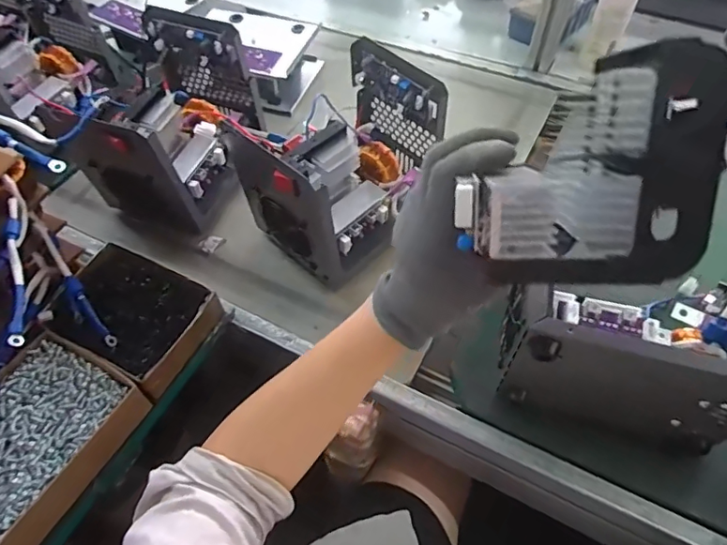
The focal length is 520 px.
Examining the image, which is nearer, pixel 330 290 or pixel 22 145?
pixel 22 145

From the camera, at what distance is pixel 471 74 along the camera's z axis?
3.076ft

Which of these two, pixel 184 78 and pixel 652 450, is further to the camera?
pixel 184 78

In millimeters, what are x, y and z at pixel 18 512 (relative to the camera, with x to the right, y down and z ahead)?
(-318, 221, 460)

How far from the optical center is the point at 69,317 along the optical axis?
1.851ft

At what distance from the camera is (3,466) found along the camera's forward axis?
48.5 centimetres

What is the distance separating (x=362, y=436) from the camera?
22.63 inches

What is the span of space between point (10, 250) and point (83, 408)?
0.17 meters

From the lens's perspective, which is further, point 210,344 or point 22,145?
point 210,344

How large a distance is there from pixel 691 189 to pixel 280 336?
447 mm

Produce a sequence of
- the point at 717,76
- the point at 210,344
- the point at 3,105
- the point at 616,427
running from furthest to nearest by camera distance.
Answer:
the point at 3,105 → the point at 210,344 → the point at 616,427 → the point at 717,76

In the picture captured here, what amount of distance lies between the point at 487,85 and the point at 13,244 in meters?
0.78

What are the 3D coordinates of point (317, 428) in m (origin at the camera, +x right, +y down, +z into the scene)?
(-0.037, 0.122, 0.404)

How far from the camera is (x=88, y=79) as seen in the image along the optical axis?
835 mm

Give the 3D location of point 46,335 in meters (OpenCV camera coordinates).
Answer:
(-0.350, 0.070, 0.559)

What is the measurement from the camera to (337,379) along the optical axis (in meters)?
0.39

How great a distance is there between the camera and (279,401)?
392mm

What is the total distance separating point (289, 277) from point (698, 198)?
47.4 cm

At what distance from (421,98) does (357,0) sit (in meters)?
0.66

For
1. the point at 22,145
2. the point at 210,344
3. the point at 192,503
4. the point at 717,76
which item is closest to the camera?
the point at 717,76

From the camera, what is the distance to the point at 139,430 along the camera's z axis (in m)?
0.56

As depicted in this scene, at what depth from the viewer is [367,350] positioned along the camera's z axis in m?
0.38

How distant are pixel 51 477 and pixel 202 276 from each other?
280mm
